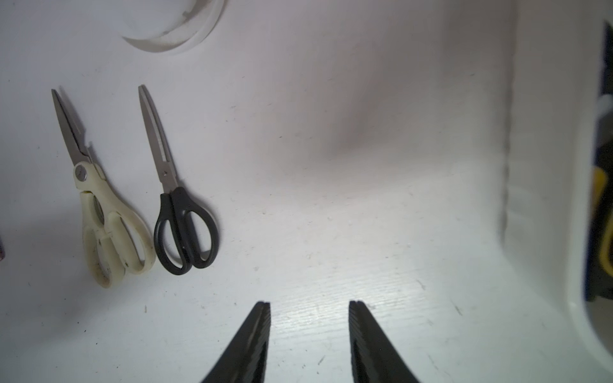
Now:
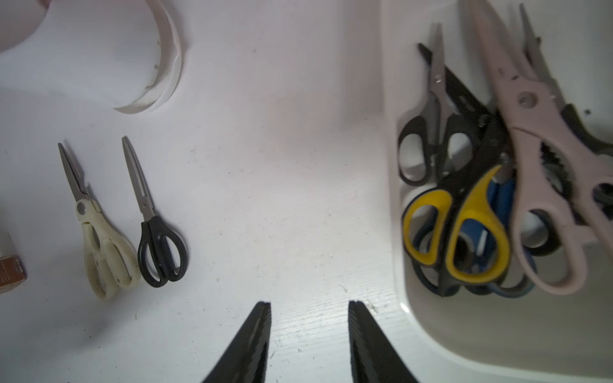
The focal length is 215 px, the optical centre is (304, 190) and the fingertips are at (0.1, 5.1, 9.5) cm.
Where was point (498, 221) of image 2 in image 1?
out of view
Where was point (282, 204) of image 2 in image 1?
[348, 179]
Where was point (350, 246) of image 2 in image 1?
[435, 234]
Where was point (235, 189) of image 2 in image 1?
[287, 157]
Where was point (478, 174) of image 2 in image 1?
out of view
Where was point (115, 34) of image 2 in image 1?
out of view
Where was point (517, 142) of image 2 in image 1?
out of view
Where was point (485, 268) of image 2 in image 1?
out of view
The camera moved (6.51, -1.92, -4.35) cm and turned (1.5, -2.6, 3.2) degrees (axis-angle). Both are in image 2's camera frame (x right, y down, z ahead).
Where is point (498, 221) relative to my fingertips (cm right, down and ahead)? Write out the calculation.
In image 1: out of view, so can't triangulate
Depth by eye ≈ 14.6 cm
Right of the camera = (x - centre x) · depth / focal length = (498 - 304) · 14.6 / 215 = 13.2 cm
Down from the camera = (y - centre y) · depth / focal length = (221 - 190) · 14.6 / 215 = 2.1 cm
Offset = (right, down, depth) - fingertips = (13.2, 2.1, 14.6) - (0.1, 5.1, 9.5) = (13.1, -3.0, 5.1) cm
If I closed now, would that point be between the fingertips? no
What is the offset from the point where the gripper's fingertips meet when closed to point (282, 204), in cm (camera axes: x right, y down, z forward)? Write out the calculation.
In image 1: (348, 179)
Lens distortion: small
With the camera's turn undone = (348, 179) rotated by (-1.5, 2.6, -3.2) degrees = (358, 182)
Parallax in x = 358 - 282 = 76 px
Pixels from centre = 358 - 304 = 54 px
Depth = (focal length · move right - pixels from centre · move ahead) / parallax = (215 · 6.51 - 54 · (-4.35)) / 76 = (1399.65 - (-234.9)) / 76 = 1634.55 / 76 = 21.5 cm
Right of the camera = (x - centre x) · depth / focal length = (282 - 304) · 21.5 / 215 = -2.2 cm
Down from the camera = (y - centre y) · depth / focal length = (204 - 190) · 21.5 / 215 = 1.4 cm
Offset = (right, down, depth) - fingertips = (-2.2, 1.4, 21.5) - (0.1, 5.1, 9.5) = (-2.3, -3.7, 12.0) cm
If I closed now, would that point be between the fingertips? no
